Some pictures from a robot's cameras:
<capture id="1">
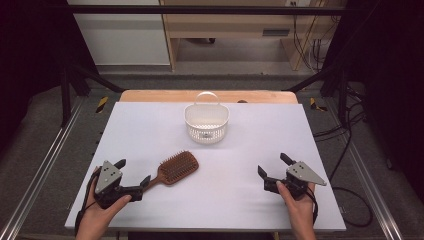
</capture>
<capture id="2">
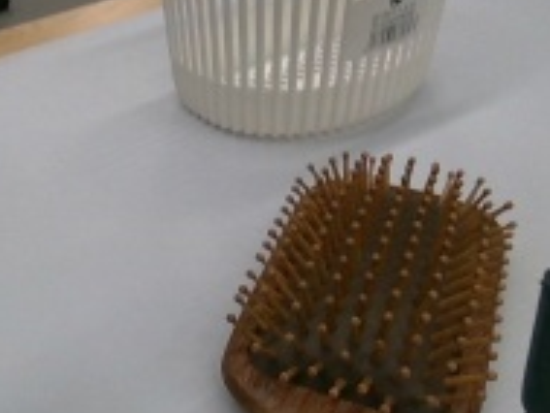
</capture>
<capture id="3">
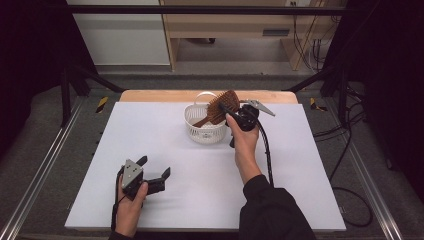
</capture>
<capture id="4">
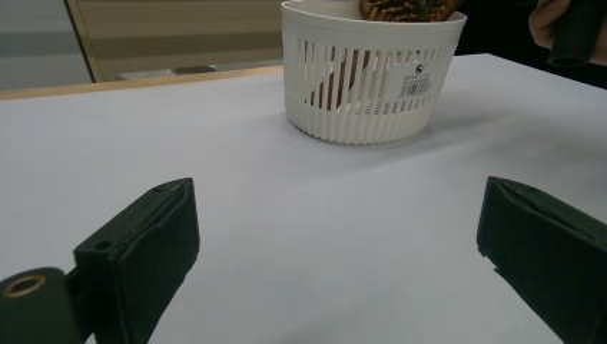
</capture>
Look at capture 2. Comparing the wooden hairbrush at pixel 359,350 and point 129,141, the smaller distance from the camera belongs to the wooden hairbrush at pixel 359,350.
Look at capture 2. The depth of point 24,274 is 10.2 in.
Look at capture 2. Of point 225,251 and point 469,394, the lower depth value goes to point 469,394.
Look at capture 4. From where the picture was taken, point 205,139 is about 10.7 in away.
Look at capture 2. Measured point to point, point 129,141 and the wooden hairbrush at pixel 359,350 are 7.5 in apart.
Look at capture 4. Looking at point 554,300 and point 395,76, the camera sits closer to point 554,300.
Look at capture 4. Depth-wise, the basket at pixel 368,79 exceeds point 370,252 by 2.2 in.
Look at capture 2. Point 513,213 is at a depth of 11.7 in.
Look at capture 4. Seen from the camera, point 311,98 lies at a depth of 10.3 in.
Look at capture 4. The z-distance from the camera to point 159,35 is 48.8 in.
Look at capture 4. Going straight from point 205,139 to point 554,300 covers 10.0 in.
